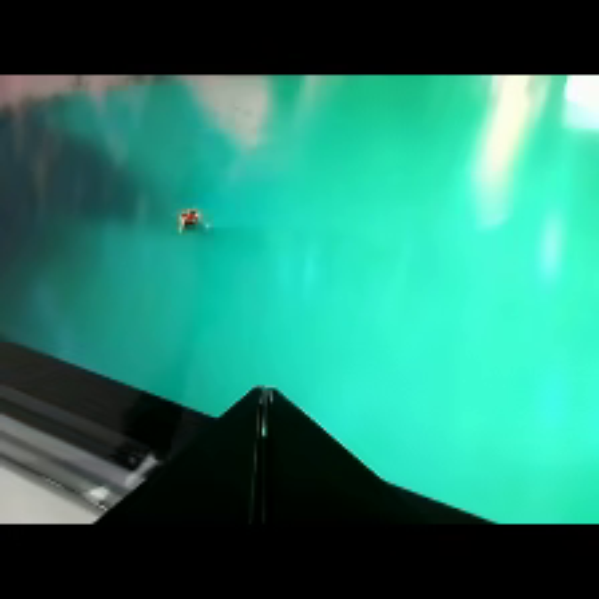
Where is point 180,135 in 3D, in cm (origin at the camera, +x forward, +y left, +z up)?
(51.8, 6.7, 16.7)

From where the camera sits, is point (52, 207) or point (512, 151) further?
point (52, 207)

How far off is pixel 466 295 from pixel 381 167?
0.11m

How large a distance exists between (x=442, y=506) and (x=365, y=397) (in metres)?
0.09

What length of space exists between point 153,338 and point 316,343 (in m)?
0.15

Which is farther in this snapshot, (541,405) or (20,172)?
(20,172)

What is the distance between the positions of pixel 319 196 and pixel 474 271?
0.13 metres

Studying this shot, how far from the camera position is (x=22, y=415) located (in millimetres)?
585

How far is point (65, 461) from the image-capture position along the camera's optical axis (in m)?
0.56

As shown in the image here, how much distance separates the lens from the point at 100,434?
540 millimetres

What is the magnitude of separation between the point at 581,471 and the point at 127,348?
0.35 m

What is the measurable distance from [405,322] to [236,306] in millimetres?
134

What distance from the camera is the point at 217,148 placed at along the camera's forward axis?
50.0 cm

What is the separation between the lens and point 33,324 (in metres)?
0.59

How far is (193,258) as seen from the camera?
0.51 meters

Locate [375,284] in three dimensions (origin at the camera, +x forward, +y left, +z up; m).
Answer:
(0.432, -0.081, 0.034)

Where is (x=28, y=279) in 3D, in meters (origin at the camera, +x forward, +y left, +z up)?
(0.593, 0.224, 0.052)

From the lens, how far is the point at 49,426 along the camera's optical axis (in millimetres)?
569

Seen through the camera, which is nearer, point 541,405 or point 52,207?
point 541,405

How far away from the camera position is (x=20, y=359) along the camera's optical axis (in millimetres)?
591

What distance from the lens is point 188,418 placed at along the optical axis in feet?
1.63
